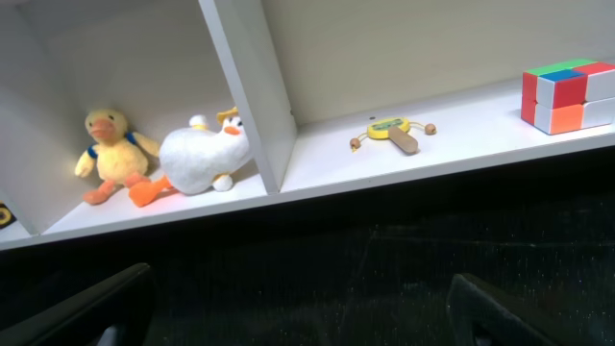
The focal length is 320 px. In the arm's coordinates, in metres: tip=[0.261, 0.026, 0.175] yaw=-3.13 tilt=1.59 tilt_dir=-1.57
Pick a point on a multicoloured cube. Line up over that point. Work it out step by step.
Multicoloured cube: pixel (569, 86)
Spot straight below the gripper: below the image
Offset right in the image ≈ 0.214 m
Offset up in the image ≈ 0.197 m
Image right, in the arm's axes = (cos(yaw), sin(yaw)) = (cos(-3.13), sin(-3.13)) = (-1.000, -0.012)
Image up, in the arm's axes = (-sin(yaw), cos(yaw)) = (0.012, -1.000)
Move = offset right × image right + offset up × image up = 0.214 × (-1.000, -0.012) + 0.197 × (0.012, -1.000) = (-0.212, -0.200) m
Goal = tip + move = (0.261, 0.026) + (-0.212, -0.200) = (0.049, -0.174) m
Length of the move = √((-0.212)² + (-0.200)²) = 0.291 m
Lined up before the move (within 0.02 m)? 0.291 ≥ 0.02, so no
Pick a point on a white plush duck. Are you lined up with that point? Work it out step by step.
White plush duck: pixel (204, 154)
Spot straight below the gripper: below the image
Offset right in the image ≈ -0.126 m
Offset up in the image ≈ 0.234 m
Image right, in the arm's axes = (cos(yaw), sin(yaw)) = (cos(-3.13), sin(-3.13)) = (-1.000, -0.012)
Image up, in the arm's axes = (-sin(yaw), cos(yaw)) = (0.012, -1.000)
Move = offset right × image right + offset up × image up = -0.126 × (-1.000, -0.012) + 0.234 × (0.012, -1.000) = (0.129, -0.232) m
Goal = tip + move = (0.261, 0.026) + (0.129, -0.232) = (0.390, -0.206) m
Length of the move = √(0.129² + (-0.232)²) = 0.265 m
Lined up (within 0.02 m)? 0.265 ≥ 0.02, so no
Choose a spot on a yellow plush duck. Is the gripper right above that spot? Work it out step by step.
Yellow plush duck: pixel (118, 158)
Spot straight below the gripper: below the image
Offset right in the image ≈ -0.278 m
Offset up in the image ≈ 0.312 m
Image right, in the arm's axes = (cos(yaw), sin(yaw)) = (cos(-3.13), sin(-3.13)) = (-1.000, -0.012)
Image up, in the arm's axes = (-sin(yaw), cos(yaw)) = (0.012, -1.000)
Move = offset right × image right + offset up × image up = -0.278 × (-1.000, -0.012) + 0.312 × (0.012, -1.000) = (0.282, -0.309) m
Goal = tip + move = (0.261, 0.026) + (0.282, -0.309) = (0.543, -0.283) m
Length of the move = √(0.282² + (-0.309)²) = 0.418 m
Lined up (within 0.02 m)? 0.418 ≥ 0.02, so no
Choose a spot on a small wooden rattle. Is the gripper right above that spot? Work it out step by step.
Small wooden rattle: pixel (389, 129)
Spot straight below the gripper: below the image
Offset right in the image ≈ 0.076 m
Offset up in the image ≈ 0.279 m
Image right, in the arm's axes = (cos(yaw), sin(yaw)) = (cos(-3.13), sin(-3.13)) = (-1.000, -0.012)
Image up, in the arm's axes = (-sin(yaw), cos(yaw)) = (0.012, -1.000)
Move = offset right × image right + offset up × image up = 0.076 × (-1.000, -0.012) + 0.279 × (0.012, -1.000) = (-0.073, -0.280) m
Goal = tip + move = (0.261, 0.026) + (-0.073, -0.280) = (0.188, -0.254) m
Length of the move = √((-0.073)² + (-0.280)²) = 0.289 m
Lined up (within 0.02 m)? 0.289 ≥ 0.02, so no
